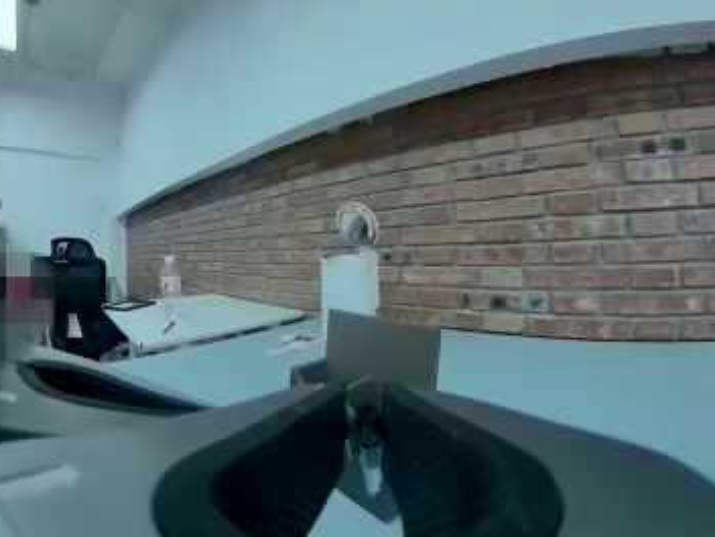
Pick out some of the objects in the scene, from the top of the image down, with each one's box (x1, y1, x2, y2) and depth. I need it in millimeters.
- clear plastic bottle: [160, 254, 181, 323]; 930 mm
- gray box: [290, 309, 441, 389]; 319 mm

